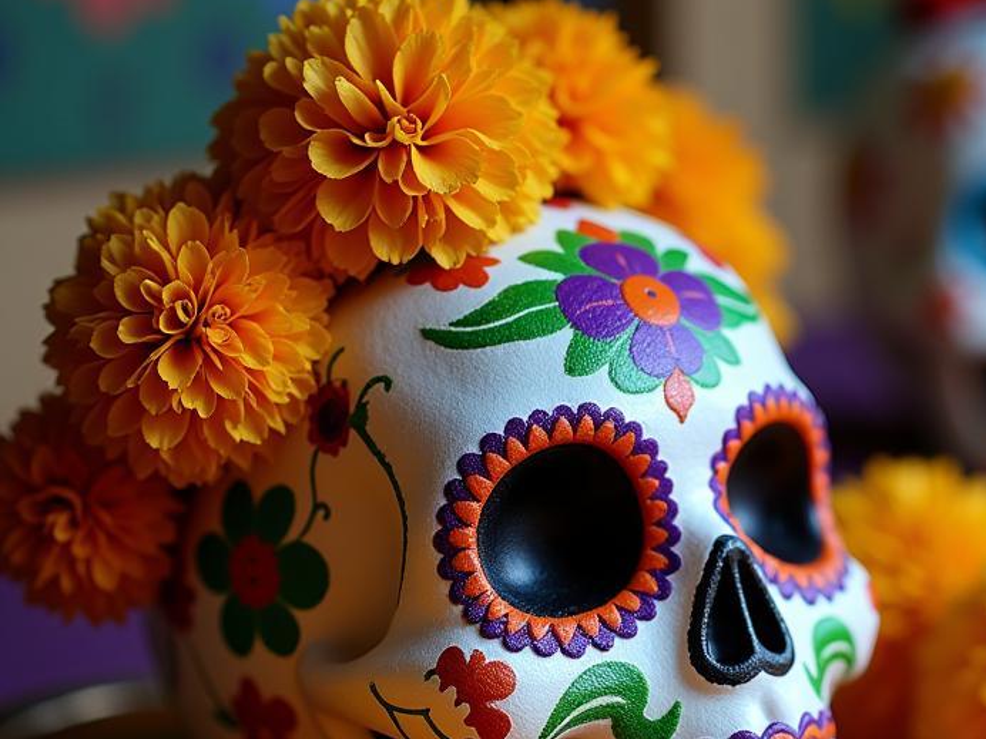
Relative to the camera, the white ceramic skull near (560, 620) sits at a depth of 68.3cm.
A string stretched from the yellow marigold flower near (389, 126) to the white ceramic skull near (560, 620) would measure 10.9cm.
